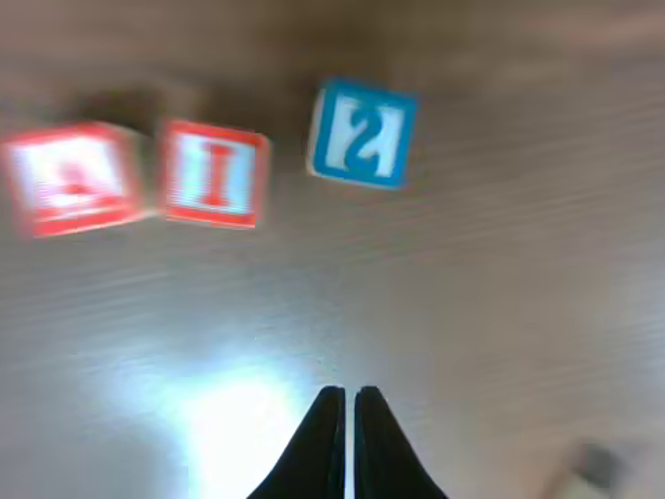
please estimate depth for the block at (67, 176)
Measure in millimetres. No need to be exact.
134 mm
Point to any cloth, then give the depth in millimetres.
The camera can't see the cloth from here.
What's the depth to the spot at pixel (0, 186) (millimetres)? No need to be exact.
160 mm
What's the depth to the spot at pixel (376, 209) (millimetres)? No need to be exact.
178 mm
